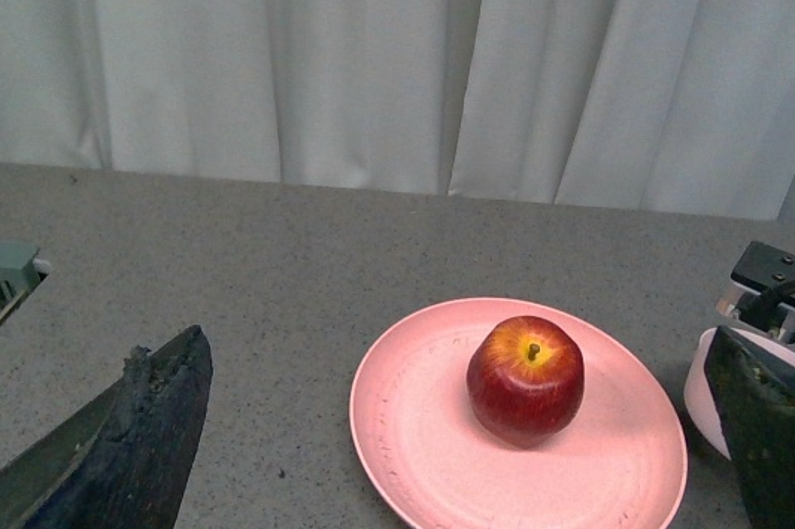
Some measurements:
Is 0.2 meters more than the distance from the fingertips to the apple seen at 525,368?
No
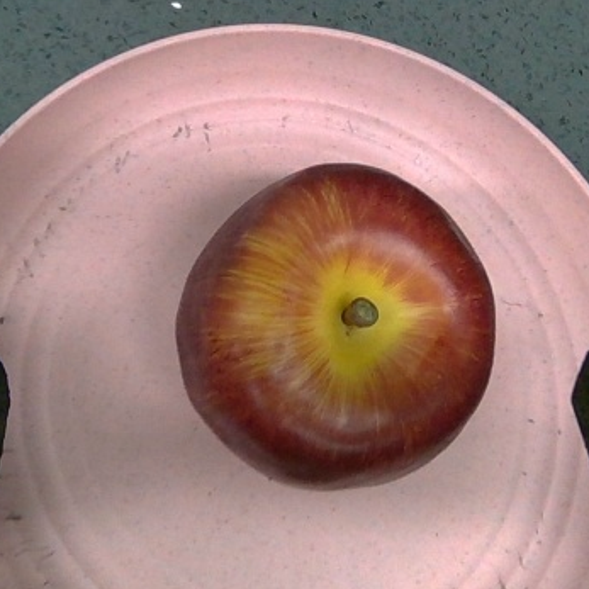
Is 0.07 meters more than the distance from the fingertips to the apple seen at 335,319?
Yes
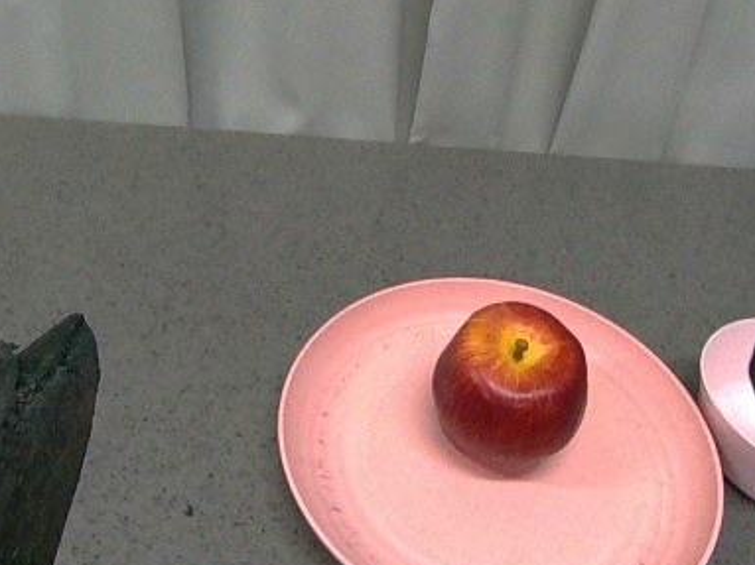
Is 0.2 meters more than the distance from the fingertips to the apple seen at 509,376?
No
